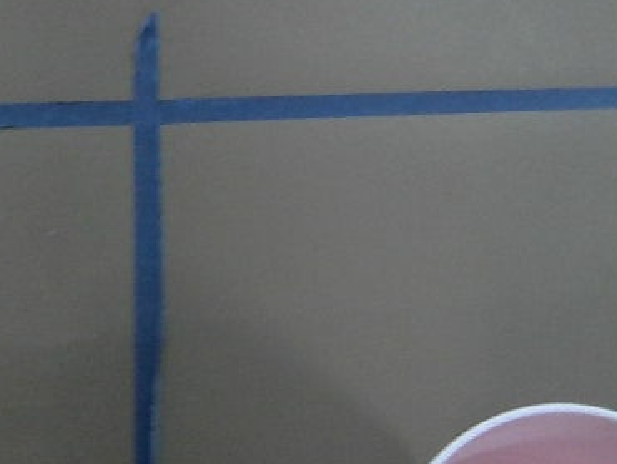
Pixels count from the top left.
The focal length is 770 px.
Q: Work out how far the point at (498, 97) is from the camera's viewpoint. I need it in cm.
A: About 30.3 centimeters from the camera.
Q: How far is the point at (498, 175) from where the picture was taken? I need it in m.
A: Roughly 0.293 meters from the viewpoint.
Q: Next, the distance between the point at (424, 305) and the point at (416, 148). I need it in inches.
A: My estimate is 2.3 inches.
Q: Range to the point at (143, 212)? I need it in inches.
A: 10.6 inches or so.
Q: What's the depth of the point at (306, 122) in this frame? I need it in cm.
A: I'd say 28.6 centimeters.
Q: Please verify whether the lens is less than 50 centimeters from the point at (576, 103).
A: Yes
